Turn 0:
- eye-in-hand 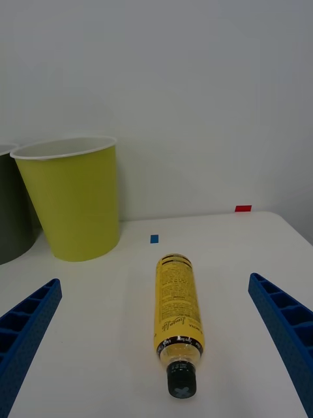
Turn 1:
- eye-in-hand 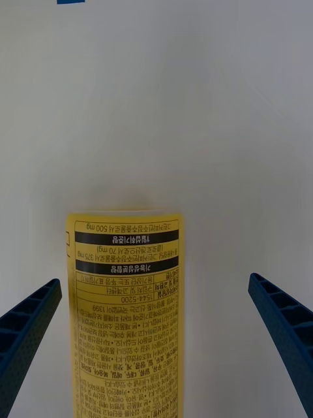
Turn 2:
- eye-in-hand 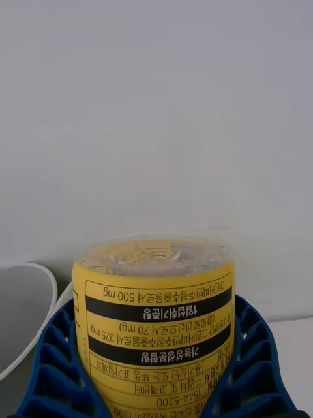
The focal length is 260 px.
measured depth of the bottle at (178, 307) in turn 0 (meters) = 0.328
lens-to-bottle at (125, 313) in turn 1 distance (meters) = 0.114
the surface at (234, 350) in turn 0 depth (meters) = 0.333
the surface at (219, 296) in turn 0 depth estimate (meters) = 0.422
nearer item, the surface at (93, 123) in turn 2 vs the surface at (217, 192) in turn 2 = surface at (93, 123) in turn 2
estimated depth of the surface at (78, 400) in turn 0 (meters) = 0.289
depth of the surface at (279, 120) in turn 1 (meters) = 0.163
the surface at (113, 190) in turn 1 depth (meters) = 0.173
